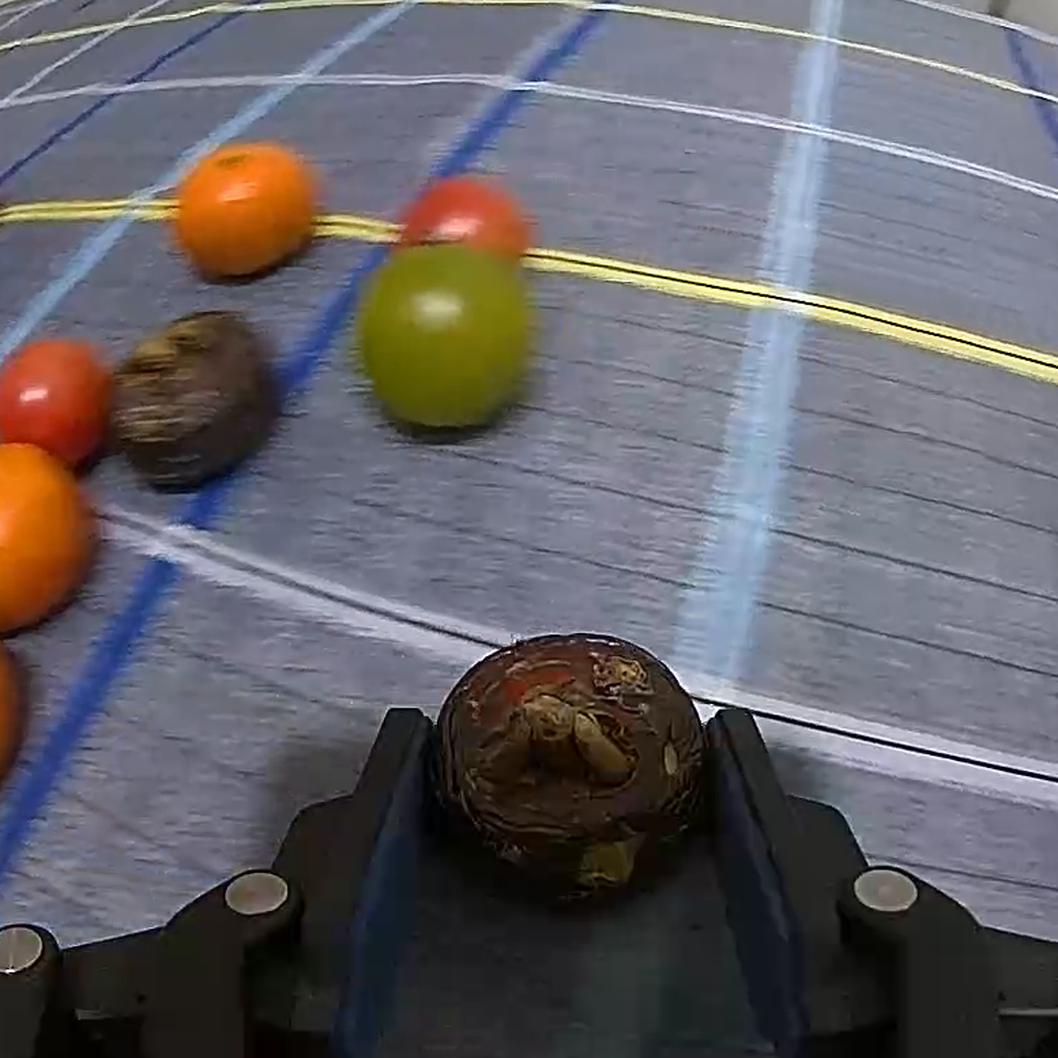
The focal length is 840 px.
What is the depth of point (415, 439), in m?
0.168
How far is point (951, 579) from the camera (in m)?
0.144
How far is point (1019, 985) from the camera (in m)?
0.064
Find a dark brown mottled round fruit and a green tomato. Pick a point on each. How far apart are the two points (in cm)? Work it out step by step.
Dark brown mottled round fruit: pixel (573, 750), depth ≈ 10.0 cm
Green tomato: pixel (445, 320), depth ≈ 14.8 cm
Offset in the image plane ≈ 6.8 cm
Depth offset = 14.8 - 10.0 = 4.8 cm
Total distance = sqrt(offset in the image plane^2 + depth offset^2) = sqrt(6.8^2 + 4.8^2) = 8.3 cm
